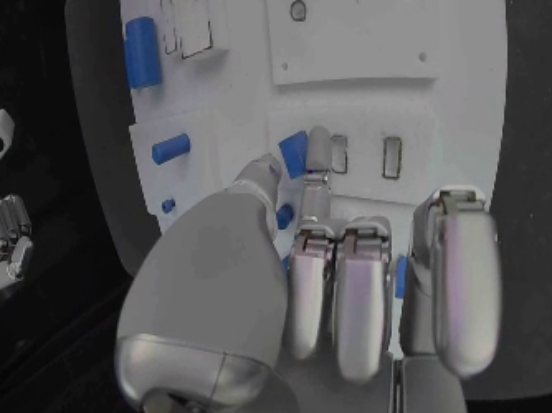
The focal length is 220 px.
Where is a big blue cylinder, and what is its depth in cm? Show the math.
Pixel: (142, 63)
Opposite edges: (138, 19), (145, 86)
Size in the image = sqrt((145 - 138)^2 + (86 - 19)^2) = 67 px
Real size ≈ 5.9 cm
Depth = focal length * real size / size in the image = 220 * 5.9 / 67 = 19.4 cm
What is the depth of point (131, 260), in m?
0.435
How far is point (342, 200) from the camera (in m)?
0.161
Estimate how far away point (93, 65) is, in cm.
30.8
